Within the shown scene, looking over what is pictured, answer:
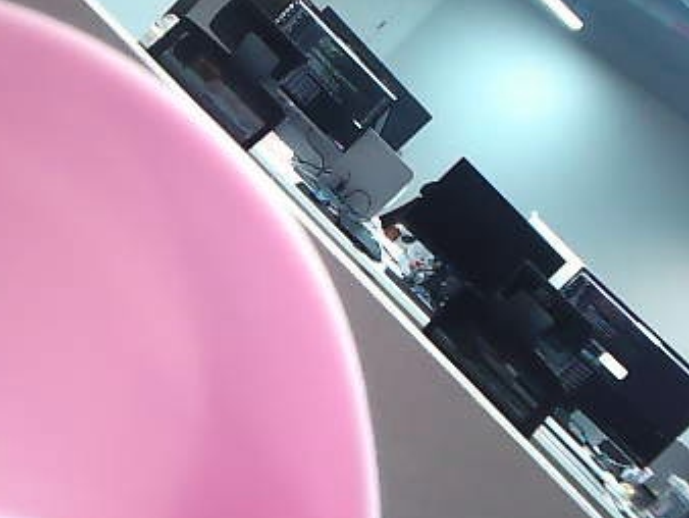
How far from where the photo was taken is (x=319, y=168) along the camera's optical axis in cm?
365.7

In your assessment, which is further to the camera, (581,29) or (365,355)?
(581,29)

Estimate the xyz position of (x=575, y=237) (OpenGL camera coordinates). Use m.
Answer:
(1.196, 0.113, -4.841)

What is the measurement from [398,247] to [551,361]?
4.219ft

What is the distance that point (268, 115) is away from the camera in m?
2.80

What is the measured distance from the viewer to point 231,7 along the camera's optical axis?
99.71 inches

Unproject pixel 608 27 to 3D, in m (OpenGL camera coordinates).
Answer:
(1.465, 1.287, -5.165)

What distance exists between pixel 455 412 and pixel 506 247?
285.4 cm

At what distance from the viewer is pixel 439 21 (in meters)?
5.52

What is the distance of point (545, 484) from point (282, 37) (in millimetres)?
2345

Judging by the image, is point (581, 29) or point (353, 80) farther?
point (581, 29)

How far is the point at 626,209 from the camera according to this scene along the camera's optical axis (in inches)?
189.47

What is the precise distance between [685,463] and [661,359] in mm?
496

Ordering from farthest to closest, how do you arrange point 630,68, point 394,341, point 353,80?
point 630,68, point 353,80, point 394,341

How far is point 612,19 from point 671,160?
91.7cm

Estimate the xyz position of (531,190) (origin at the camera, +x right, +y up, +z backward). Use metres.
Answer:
(0.999, 0.368, -4.994)

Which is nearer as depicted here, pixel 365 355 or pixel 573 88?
pixel 365 355

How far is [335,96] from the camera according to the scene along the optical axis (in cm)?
356.2

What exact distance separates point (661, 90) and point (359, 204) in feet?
6.91

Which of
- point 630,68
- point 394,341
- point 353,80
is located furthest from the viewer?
point 630,68

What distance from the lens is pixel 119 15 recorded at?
6.811ft

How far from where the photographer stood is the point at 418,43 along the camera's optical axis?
5.53 meters

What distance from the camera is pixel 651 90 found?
4958 mm
